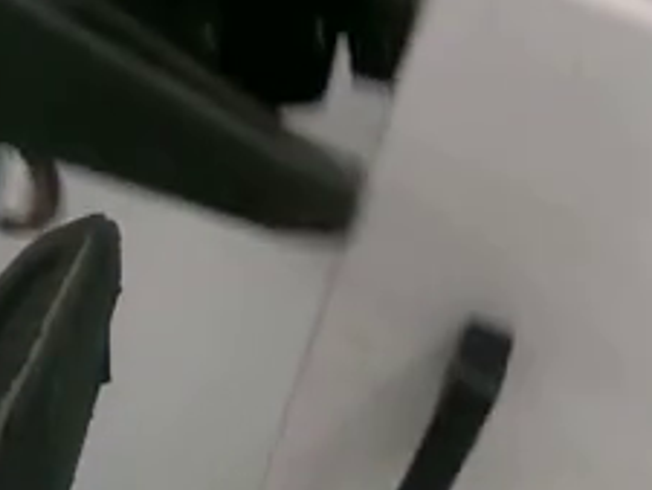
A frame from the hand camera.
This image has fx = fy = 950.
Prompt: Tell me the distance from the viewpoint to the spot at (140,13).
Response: 21.7cm.

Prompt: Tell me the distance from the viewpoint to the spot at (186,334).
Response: 61.2cm.

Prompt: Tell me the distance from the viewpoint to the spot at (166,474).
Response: 66.8cm.

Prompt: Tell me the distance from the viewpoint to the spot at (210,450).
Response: 62.2cm.

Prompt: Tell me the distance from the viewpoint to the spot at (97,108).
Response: 18.7cm.

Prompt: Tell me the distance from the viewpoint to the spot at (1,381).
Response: 9.4cm.

